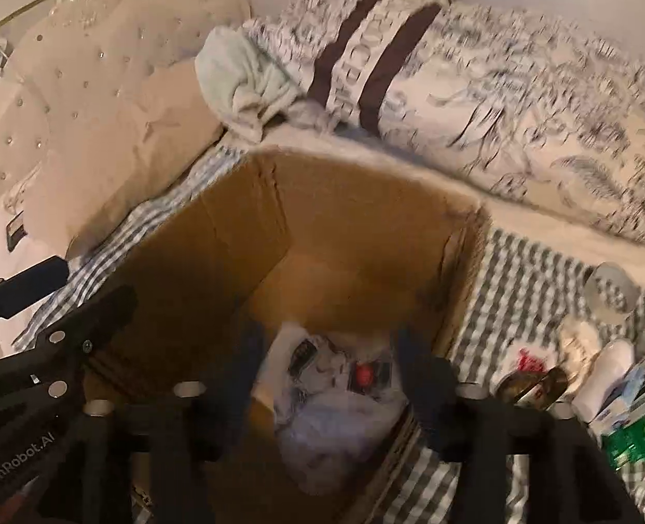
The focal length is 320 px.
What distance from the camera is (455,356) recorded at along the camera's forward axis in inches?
11.63

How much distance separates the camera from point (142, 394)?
0.253 metres

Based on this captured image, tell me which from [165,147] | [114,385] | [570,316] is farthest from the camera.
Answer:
[165,147]

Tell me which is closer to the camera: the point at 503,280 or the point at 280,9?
the point at 503,280

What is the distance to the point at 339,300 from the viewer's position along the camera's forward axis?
348 millimetres

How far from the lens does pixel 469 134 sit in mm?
384

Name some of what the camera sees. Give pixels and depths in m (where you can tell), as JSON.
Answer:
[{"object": "red-printed packet", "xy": [529, 359], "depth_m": 0.274}, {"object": "open cardboard box", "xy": [238, 230], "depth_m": 0.317}, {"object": "plastic tissue pack", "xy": [331, 380]}, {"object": "tape ring", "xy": [609, 287]}]

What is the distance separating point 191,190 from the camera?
0.517 m

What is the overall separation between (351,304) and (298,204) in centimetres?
12.0

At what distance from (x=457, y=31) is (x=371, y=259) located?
1.307 feet

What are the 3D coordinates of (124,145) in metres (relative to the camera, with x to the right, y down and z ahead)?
(-0.359, -0.205, 0.470)

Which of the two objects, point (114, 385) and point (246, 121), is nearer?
point (114, 385)

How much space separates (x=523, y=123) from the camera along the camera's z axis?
13.85 inches

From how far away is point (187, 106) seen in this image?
1.806 ft

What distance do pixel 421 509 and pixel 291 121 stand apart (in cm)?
70.9

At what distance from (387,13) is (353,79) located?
0.132 m

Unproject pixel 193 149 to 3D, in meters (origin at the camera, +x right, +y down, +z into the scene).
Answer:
(-0.250, -0.214, 0.555)

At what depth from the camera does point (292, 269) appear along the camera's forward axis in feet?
1.258
